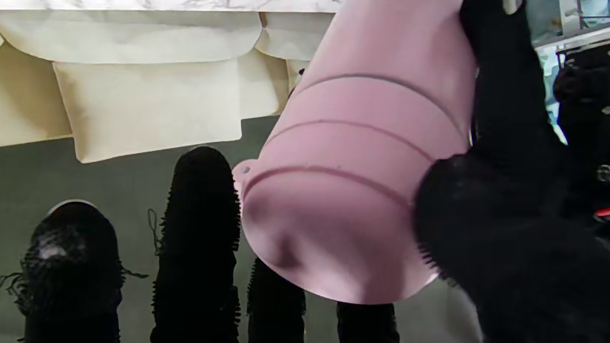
### Given 100 cm, is the surface at (240, 46) nearer the camera than that?
yes

### Given 40 cm, is the surface at (63, 97) nearer the camera than that?
no

### Given 10 cm, is the surface at (591, 108) nearer the camera than that?
no

### Given 20 cm, is the surface at (63, 69) nearer the camera than that?
no

### Given 120 cm, is the surface at (114, 26) nearer the camera than that?
yes

### Given 200 cm, is the surface at (245, 43) nearer the camera than that?
yes

